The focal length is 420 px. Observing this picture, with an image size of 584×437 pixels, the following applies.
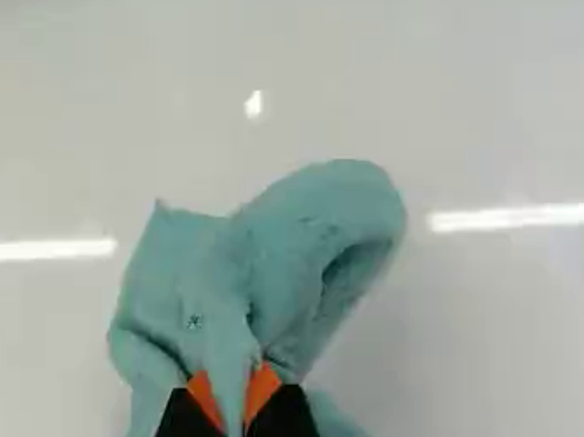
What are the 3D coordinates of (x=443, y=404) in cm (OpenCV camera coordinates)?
(8.4, 10.4, 23.0)

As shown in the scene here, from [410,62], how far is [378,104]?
4.3cm

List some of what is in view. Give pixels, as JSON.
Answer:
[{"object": "towel", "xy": [224, 278]}]

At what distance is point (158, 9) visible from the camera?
1.272 ft

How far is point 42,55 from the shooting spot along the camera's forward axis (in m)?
0.367

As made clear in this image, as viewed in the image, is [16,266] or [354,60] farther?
[354,60]

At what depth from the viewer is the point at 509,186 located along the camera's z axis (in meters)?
0.298

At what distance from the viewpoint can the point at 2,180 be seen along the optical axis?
30.7 centimetres

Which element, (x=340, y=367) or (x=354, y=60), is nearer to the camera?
(x=340, y=367)

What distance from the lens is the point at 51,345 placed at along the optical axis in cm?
24.5

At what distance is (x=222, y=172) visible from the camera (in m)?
0.309

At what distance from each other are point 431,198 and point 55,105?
0.298m

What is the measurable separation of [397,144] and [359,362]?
155 mm

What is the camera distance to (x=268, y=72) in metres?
0.351

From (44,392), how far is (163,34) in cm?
30.1

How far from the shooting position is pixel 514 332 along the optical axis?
0.251 metres

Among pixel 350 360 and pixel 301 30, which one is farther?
pixel 301 30

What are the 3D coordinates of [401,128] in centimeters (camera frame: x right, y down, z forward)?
(7.4, -5.9, 32.2)
